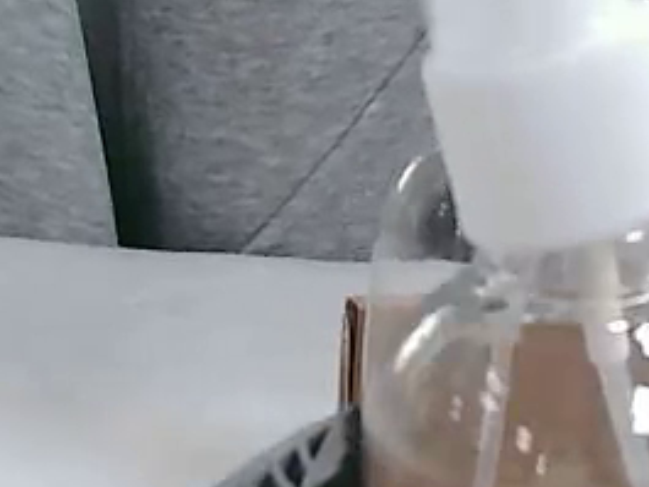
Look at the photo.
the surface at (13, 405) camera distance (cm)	26
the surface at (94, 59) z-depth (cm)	33
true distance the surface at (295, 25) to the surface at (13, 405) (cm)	12
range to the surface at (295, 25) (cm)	30
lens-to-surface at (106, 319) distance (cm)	30
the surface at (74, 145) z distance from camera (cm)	32
